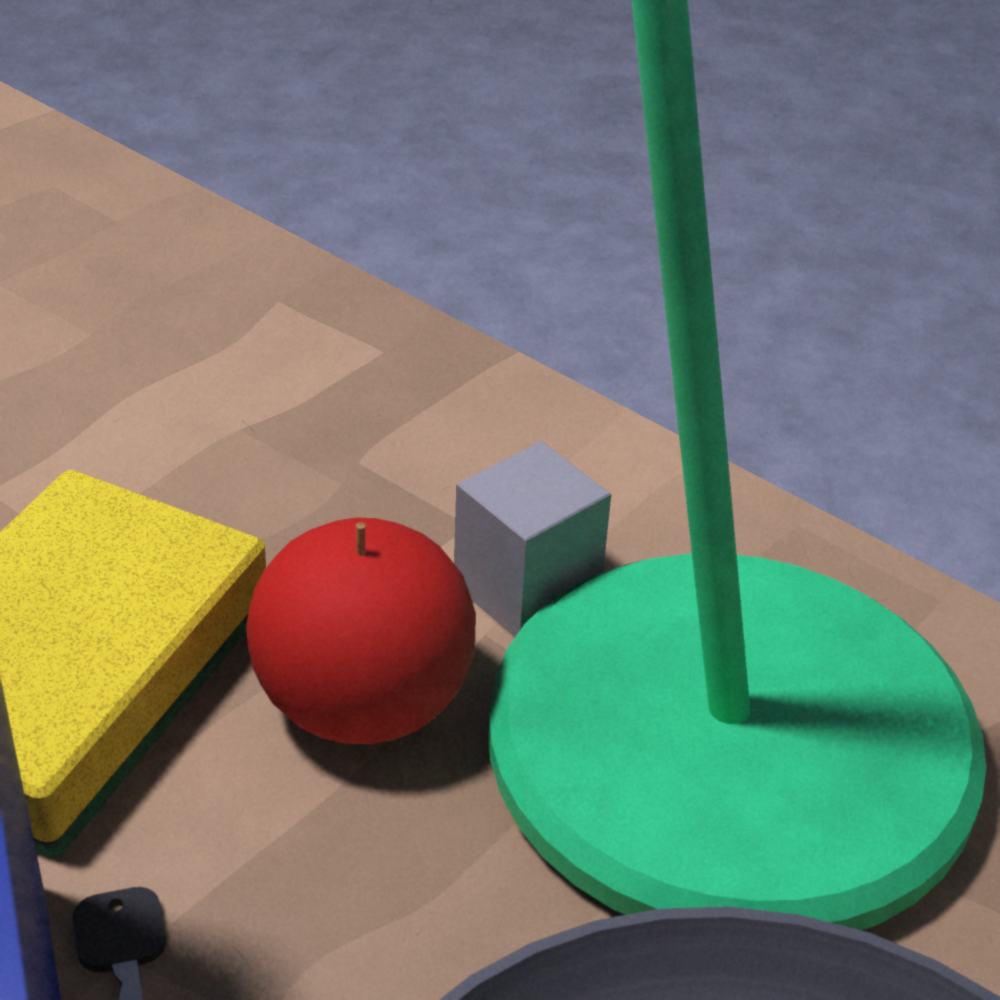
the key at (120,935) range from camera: 474 millimeters.
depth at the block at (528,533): 538 millimeters.
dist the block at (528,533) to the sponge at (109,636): 125 millimeters.
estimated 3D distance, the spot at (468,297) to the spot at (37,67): 796 millimeters.
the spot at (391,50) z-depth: 2597 millimeters.
